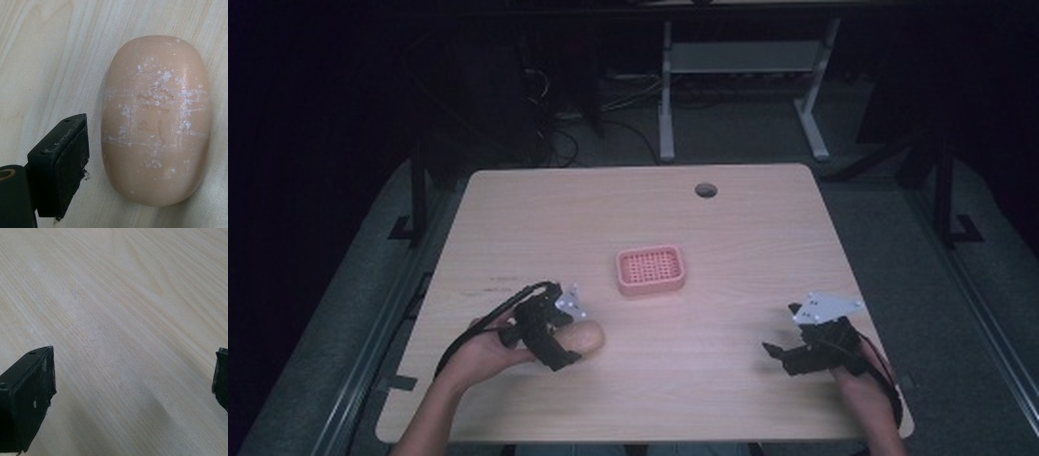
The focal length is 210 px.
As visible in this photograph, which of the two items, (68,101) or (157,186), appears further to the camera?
(68,101)

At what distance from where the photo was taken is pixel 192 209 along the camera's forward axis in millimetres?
120

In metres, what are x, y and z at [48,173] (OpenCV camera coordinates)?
(-0.020, 0.019, 0.069)

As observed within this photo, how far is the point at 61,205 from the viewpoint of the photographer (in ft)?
0.238

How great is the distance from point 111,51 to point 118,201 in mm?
94

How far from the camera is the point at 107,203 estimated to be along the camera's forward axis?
131 millimetres

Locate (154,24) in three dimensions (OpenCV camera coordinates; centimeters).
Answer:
(2.6, -5.7, 13.1)

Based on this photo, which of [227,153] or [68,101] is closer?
[227,153]

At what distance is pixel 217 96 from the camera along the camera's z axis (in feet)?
0.395

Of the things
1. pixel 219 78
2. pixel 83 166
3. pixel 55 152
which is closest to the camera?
pixel 55 152

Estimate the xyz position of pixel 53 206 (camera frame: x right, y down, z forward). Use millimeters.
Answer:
(-20, 31, 72)

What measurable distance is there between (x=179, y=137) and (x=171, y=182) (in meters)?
0.023

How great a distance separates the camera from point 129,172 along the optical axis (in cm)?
10.3

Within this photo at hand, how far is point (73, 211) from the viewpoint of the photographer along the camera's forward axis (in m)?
0.136

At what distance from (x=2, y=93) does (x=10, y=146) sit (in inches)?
1.41

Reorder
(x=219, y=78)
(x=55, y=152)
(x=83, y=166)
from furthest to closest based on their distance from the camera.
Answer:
(x=219, y=78), (x=83, y=166), (x=55, y=152)

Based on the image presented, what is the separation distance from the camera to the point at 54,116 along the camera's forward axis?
142mm

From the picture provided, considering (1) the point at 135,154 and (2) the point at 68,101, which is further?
(2) the point at 68,101

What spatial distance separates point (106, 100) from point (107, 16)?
0.061 meters

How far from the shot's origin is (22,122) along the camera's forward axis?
146 millimetres

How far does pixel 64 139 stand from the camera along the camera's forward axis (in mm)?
77

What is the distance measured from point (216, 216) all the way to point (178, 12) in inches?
5.00

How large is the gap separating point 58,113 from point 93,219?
0.070 metres
